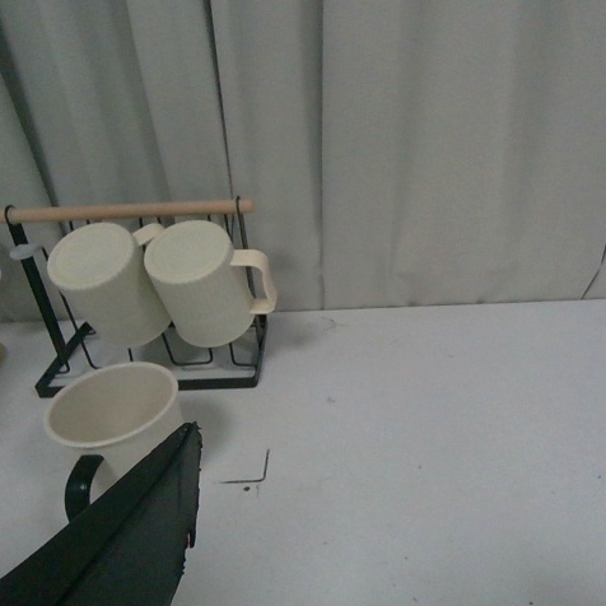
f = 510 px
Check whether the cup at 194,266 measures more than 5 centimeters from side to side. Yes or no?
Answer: yes
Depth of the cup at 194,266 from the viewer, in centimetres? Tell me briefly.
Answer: 42.6 centimeters or so.
